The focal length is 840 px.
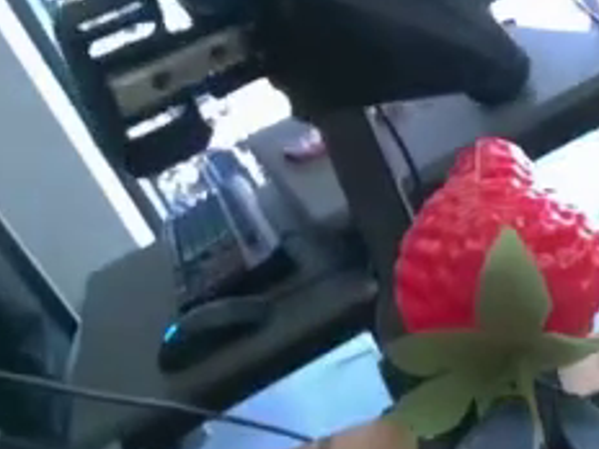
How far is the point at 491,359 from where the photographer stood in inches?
3.97

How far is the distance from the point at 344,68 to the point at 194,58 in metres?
0.046

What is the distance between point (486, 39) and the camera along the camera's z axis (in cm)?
24.0

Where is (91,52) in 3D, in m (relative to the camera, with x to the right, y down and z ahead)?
(-0.059, -0.050, 0.268)

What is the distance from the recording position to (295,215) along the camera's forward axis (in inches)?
42.66

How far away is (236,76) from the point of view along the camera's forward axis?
28.6 centimetres

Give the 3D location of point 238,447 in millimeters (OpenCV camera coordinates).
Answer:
(-54, 214, 815)

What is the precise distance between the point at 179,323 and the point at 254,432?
0.560 ft

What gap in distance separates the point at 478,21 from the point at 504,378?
0.543 ft

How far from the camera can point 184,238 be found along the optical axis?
1264mm

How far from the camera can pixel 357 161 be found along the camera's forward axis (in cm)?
56.4

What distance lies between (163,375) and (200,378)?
0.185 ft

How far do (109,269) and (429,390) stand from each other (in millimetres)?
1303

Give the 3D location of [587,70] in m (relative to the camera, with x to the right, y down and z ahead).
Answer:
(0.327, -0.176, 0.921)

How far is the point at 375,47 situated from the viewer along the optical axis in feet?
0.854

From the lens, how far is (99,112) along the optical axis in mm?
264

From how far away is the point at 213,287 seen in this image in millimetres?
1006
